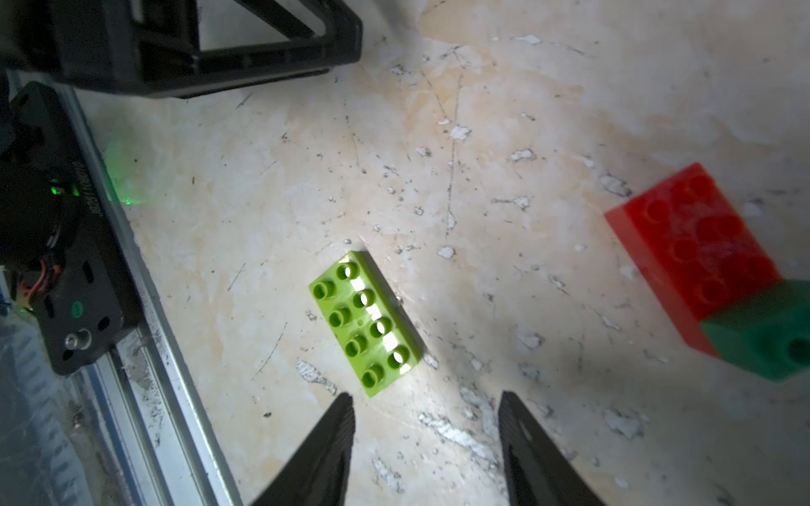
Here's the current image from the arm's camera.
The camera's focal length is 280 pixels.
Operator: If the red brick located at (696,254) got shoved away from the lime-green brick located at (366,324), would it move to the right from the camera's view?
Robot: yes
Operator: Does nudging the lime-green brick located at (366,324) toward the right edge of the picture mean closing in on the red brick located at (696,254) sideways?
Robot: yes
